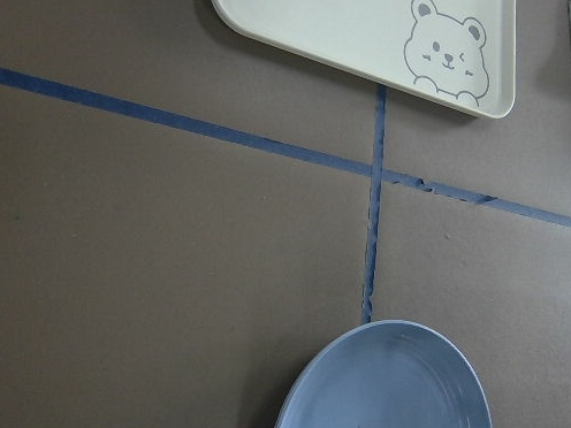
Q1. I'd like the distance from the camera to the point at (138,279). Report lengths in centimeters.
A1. 34.7 centimeters.

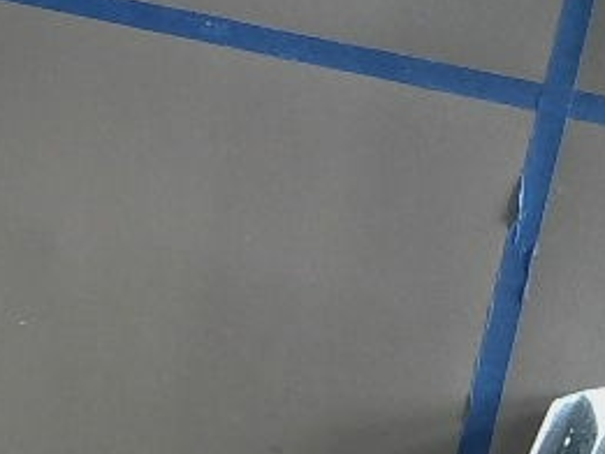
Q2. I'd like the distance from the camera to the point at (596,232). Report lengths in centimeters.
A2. 36.2 centimeters.

